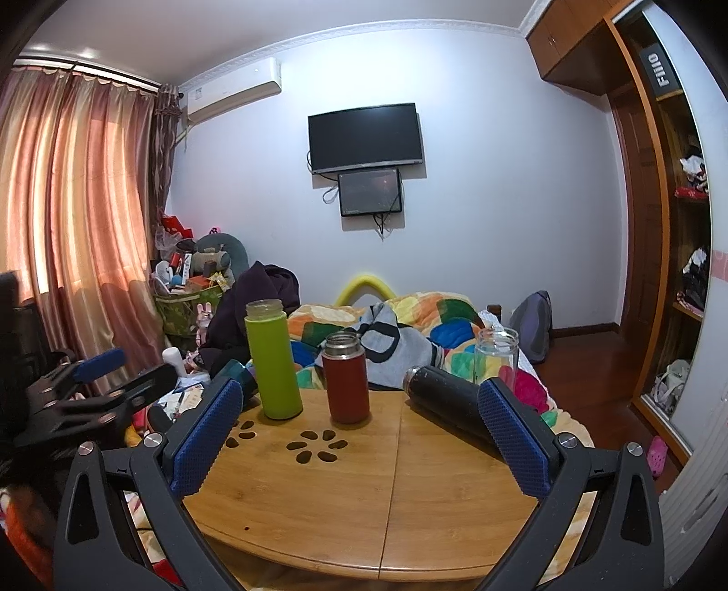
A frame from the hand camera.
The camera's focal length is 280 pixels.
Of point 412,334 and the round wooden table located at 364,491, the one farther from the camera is point 412,334.
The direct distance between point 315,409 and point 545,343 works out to 1706 millimetres.
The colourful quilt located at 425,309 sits 1063 millimetres from the camera.
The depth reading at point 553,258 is 1670 millimetres.
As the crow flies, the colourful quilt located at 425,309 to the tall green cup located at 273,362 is 778 millimetres.
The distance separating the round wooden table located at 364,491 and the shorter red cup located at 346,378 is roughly 154 millimetres.
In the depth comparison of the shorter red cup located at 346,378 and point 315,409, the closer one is the shorter red cup located at 346,378.
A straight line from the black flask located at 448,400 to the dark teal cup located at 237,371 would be 329 millimetres long.
